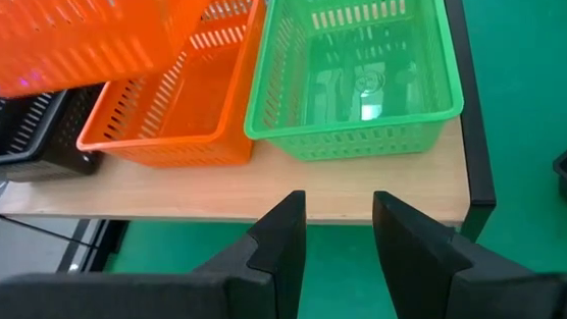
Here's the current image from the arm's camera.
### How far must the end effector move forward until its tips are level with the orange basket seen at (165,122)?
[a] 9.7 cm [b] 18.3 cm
b

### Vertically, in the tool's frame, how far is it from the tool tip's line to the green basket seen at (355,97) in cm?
Up: 0.9 cm

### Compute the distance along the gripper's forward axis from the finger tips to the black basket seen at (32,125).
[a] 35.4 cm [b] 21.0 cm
b

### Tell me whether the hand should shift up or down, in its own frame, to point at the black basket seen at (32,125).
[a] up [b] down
b

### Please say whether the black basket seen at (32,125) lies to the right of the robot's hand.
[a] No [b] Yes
a

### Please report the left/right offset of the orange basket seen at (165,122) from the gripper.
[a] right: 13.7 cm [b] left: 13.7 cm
b

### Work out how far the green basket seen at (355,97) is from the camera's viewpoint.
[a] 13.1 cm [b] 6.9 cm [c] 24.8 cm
c

